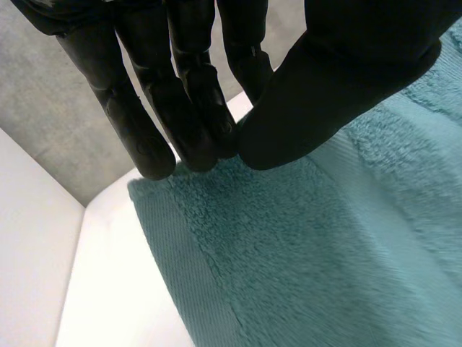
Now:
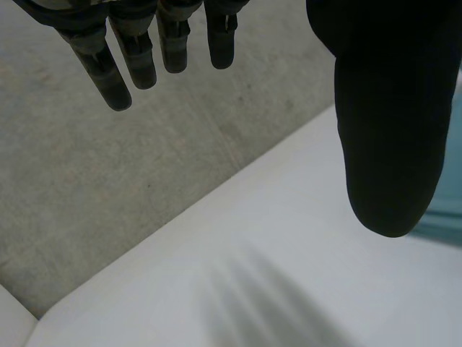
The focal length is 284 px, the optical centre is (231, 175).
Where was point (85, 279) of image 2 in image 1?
[125, 171]
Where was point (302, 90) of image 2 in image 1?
out of view
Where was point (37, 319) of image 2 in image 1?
[84, 207]
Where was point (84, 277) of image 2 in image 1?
[124, 169]
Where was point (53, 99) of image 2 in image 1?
out of view
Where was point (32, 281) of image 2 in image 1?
[74, 170]
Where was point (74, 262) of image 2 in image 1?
[114, 154]
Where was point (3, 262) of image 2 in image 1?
[45, 150]
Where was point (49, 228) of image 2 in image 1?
[87, 117]
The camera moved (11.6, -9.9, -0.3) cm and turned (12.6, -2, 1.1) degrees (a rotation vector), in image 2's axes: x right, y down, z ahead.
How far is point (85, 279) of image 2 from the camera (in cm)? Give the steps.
Same point in image 1: (125, 171)
Lens distortion: small
Without the rotation = (125, 171) rotated by (-12.6, 2, -1.1) degrees = (135, 236)
Disparity in x = 135 - 85 = 50 px
Pixels from centre = 135 - 231 = -96 px
Depth = (focal length * move right - pixels from centre * move ahead) / disparity = (284 * 11.6 - (-96) * (-0.3)) / 50 = (3294.4 - 28.8) / 50 = 3265.6 / 50 = 65.3 cm
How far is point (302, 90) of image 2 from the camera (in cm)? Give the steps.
Same point in image 1: out of view, so can't triangulate
Depth by eye ~ 76.8 cm
